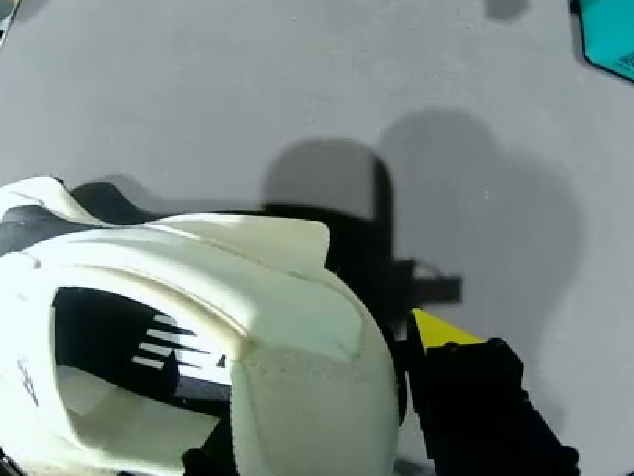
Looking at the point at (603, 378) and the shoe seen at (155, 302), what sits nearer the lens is the shoe seen at (155, 302).
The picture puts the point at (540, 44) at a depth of 147 millimetres.
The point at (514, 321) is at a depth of 172 millimetres.
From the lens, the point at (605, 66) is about 134 millimetres away.
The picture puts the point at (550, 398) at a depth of 175 millimetres.
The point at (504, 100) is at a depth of 157 millimetres.
